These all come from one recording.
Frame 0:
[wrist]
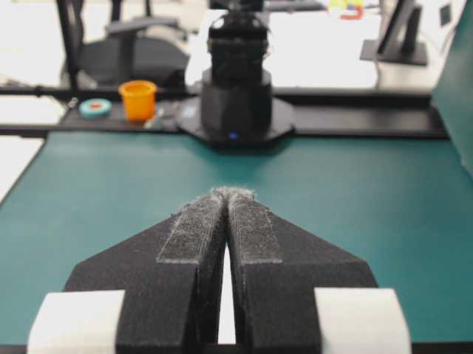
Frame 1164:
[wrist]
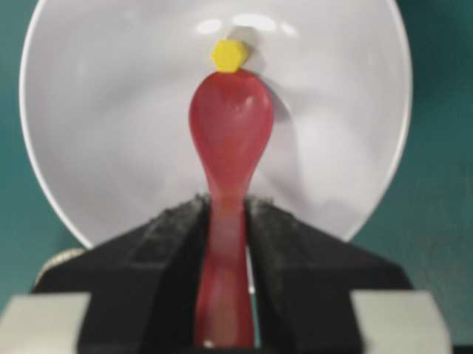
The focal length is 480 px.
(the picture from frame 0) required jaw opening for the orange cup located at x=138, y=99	5 centimeters
